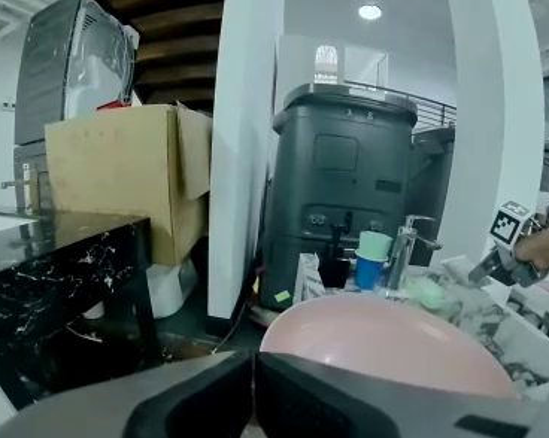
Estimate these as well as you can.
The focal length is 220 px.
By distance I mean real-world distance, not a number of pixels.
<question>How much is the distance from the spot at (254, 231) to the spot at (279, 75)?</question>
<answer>About 1354 mm.</answer>
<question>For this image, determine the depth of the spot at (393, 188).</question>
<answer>About 835 mm.</answer>
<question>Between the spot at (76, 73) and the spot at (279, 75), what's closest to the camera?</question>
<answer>The spot at (76, 73).</answer>
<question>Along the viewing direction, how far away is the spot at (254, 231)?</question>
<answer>About 1325 mm.</answer>
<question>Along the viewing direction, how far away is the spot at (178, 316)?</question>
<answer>About 984 mm.</answer>
